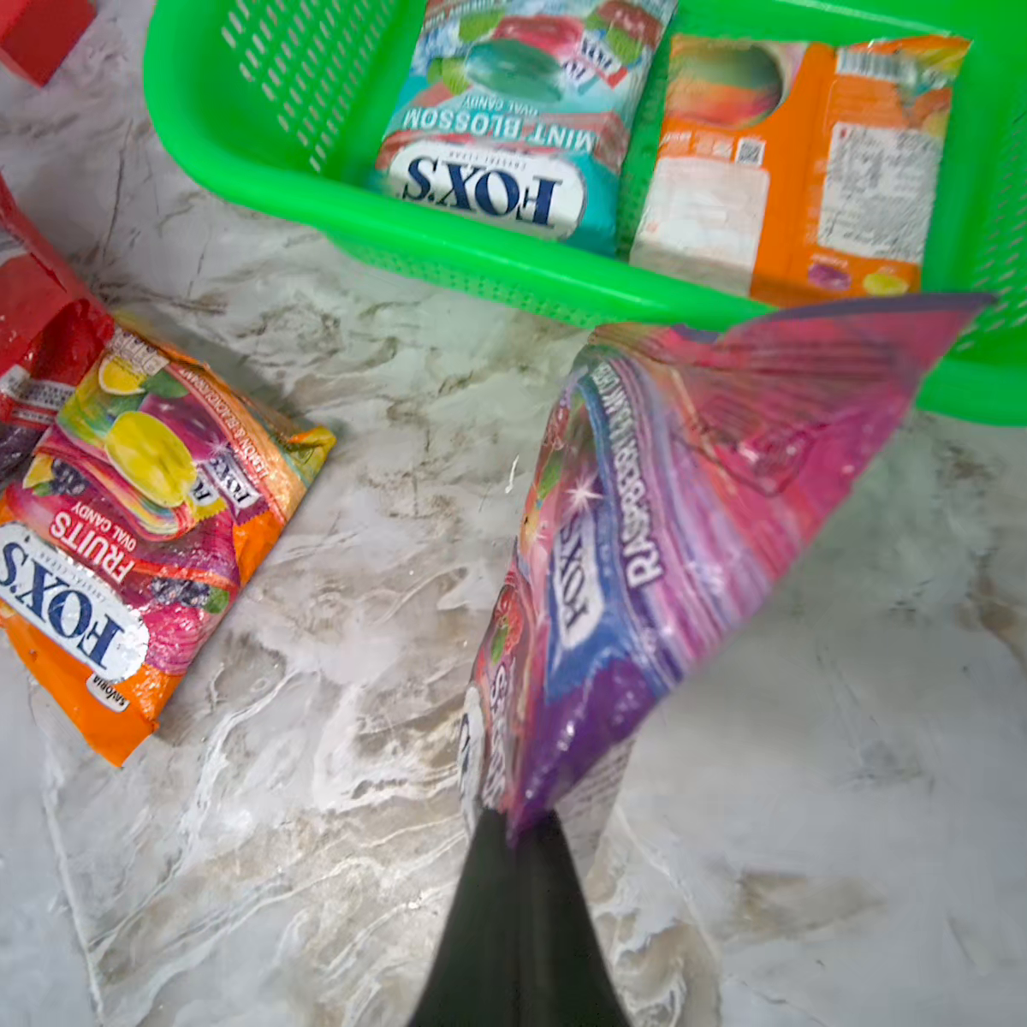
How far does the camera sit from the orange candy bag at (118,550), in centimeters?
26.8
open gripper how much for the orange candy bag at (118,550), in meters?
0.118
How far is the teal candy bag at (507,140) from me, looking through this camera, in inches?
10.5
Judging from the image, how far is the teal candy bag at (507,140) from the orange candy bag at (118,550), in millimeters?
253
